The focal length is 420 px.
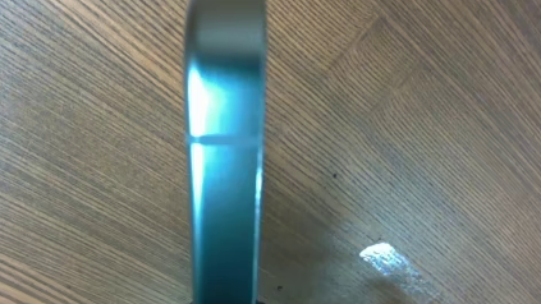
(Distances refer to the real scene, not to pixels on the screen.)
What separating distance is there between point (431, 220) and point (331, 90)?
0.117 m

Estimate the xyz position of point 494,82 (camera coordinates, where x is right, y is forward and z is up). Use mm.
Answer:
(130, 260, 40)

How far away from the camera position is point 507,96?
265mm

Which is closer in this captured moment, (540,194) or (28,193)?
(28,193)

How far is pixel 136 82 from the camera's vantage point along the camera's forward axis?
0.198 meters

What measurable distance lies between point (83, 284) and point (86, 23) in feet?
0.459

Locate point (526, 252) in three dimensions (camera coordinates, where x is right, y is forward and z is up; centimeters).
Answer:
(18.5, 31.5, -7.3)

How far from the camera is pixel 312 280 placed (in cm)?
26.6

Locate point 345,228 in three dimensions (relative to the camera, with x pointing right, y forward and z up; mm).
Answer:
(46, 261, -47)

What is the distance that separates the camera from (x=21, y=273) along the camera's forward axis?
0.208m

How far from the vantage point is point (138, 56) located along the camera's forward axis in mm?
195

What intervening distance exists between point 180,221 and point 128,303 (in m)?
0.061

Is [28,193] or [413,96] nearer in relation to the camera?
[28,193]

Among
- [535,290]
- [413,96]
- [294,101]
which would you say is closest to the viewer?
[294,101]

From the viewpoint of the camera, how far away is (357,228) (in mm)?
263

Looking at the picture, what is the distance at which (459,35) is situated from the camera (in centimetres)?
24.3

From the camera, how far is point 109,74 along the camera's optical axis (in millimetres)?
193

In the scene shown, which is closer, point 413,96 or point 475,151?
point 413,96

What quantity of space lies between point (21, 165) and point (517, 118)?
0.942 ft

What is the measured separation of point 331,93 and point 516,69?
0.116m

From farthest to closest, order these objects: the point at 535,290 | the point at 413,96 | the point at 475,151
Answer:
the point at 535,290, the point at 475,151, the point at 413,96

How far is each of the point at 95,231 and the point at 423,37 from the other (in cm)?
20.6

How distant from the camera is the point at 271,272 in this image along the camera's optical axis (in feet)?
0.836
